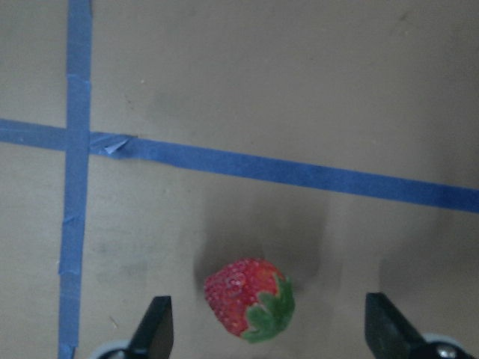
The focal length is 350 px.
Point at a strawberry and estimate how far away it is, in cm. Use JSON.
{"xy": [248, 295], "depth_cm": 13.2}
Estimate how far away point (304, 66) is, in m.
0.136
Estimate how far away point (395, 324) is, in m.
0.120
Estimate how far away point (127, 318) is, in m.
0.165
